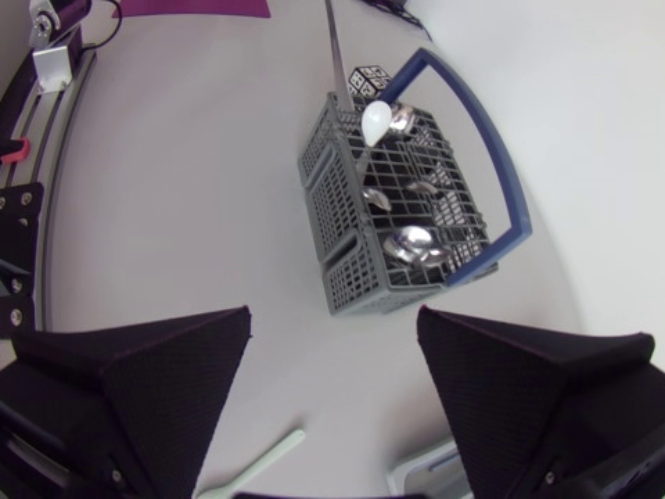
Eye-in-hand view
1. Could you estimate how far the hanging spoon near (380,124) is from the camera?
It's roughly 267 millimetres from the lens.
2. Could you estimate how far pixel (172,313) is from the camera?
It's roughly 273 millimetres from the lens.
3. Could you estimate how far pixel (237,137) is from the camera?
It's roughly 380 millimetres from the lens.
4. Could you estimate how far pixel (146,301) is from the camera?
It's roughly 266 millimetres from the lens.
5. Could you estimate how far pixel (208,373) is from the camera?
It's roughly 75 millimetres from the lens.
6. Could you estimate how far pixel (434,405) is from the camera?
It's roughly 339 millimetres from the lens.
